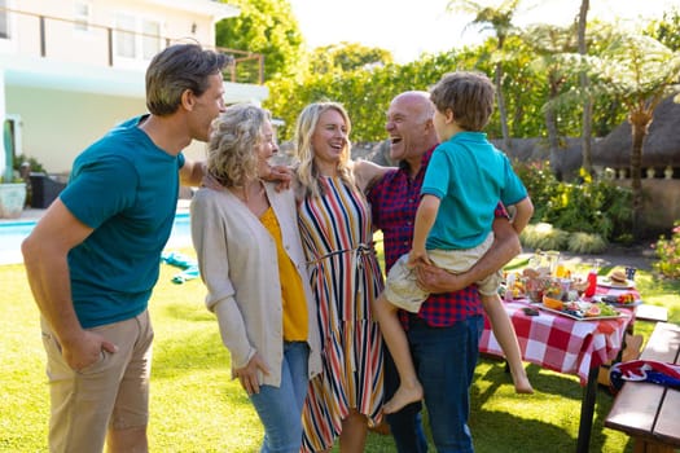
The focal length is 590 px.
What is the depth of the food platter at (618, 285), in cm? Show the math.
Endpoints: (597, 281), (636, 286)
Real span ≈ 30.9 cm
Span in pixels = √((636 − 597)² + (286 − 281)²) = 39 px
Distance from the camera = focal length × real span ÷ span in pixels = 590 × 30.9 ÷ 39 = 467.5 cm
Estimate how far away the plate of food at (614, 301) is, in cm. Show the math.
Endpoints: (593, 300), (640, 300)
Real span ≈ 33.5 cm
Span in pixels = 640 − 593 = 47 px
Distance from the camera = focal length × real span ÷ span in pixels = 590 × 33.5 ÷ 47 = 420.5 cm
